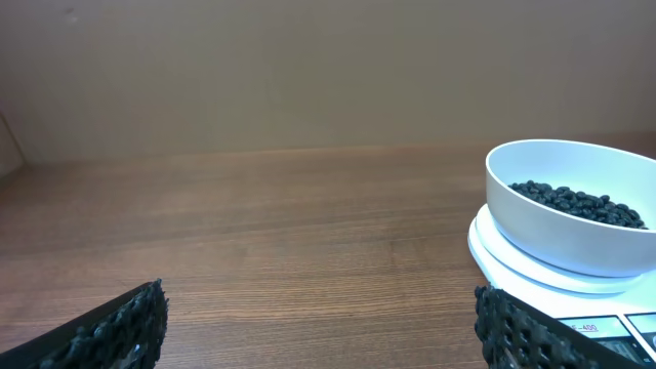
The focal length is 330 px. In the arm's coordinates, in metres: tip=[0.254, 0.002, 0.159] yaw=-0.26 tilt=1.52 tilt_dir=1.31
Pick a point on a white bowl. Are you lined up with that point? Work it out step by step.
White bowl: pixel (586, 246)
Spot straight below the gripper: below the picture
Offset right in the picture: about 0.186 m
Offset up in the picture: about 0.122 m
Picture right, in the arm's axes = (cos(yaw), sin(yaw)) = (cos(-0.26), sin(-0.26)) = (0.966, -0.257)
Picture up, in the arm's axes = (-sin(yaw), cos(yaw)) = (0.257, 0.966)
Move = offset right * picture right + offset up * picture up = 0.186 * (0.966, -0.257) + 0.122 * (0.257, 0.966) = (0.211, 0.070) m
Goal = tip + move = (0.254, 0.002) + (0.211, 0.070) = (0.465, 0.072) m
Length of the move = sqrt(0.211^2 + 0.070^2) = 0.222 m
Lined up (within 0.02 m)? 0.222 >= 0.02, so no
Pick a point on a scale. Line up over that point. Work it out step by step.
Scale: pixel (605, 305)
Spot straight below the gripper: below the picture
Offset right in the picture: about 0.215 m
Offset up in the picture: about 0.116 m
Picture right, in the arm's axes = (cos(yaw), sin(yaw)) = (cos(-0.26), sin(-0.26)) = (0.966, -0.257)
Picture up, in the arm's axes = (-sin(yaw), cos(yaw)) = (0.257, 0.966)
Move = offset right * picture right + offset up * picture up = 0.215 * (0.966, -0.257) + 0.116 * (0.257, 0.966) = (0.238, 0.057) m
Goal = tip + move = (0.254, 0.002) + (0.238, 0.057) = (0.492, 0.059) m
Length of the move = sqrt(0.238^2 + 0.057^2) = 0.245 m
Lined up before moving (within 0.02 m)? 0.245 >= 0.02, so no
